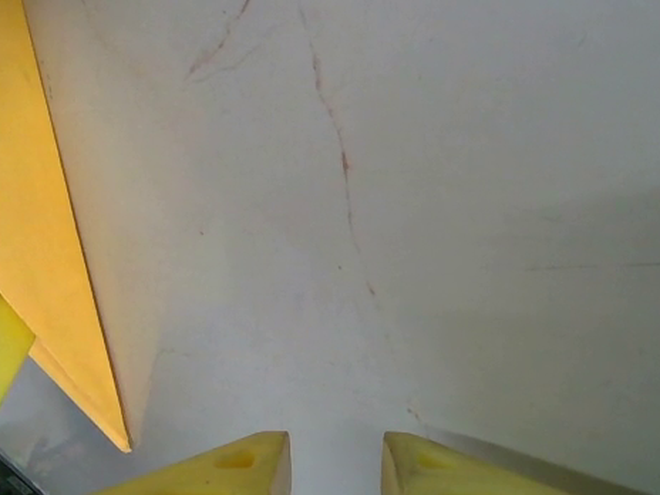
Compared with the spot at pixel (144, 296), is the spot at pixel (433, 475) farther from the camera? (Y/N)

N

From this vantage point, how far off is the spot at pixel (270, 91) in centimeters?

about 10.3 centimetres

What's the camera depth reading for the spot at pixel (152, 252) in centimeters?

about 15.5 centimetres

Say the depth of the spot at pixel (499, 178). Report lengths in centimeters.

about 7.8 centimetres

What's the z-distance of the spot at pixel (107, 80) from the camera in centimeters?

about 14.2 centimetres

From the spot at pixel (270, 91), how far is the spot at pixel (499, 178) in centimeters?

about 4.7 centimetres

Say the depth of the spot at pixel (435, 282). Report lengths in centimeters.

about 9.1 centimetres

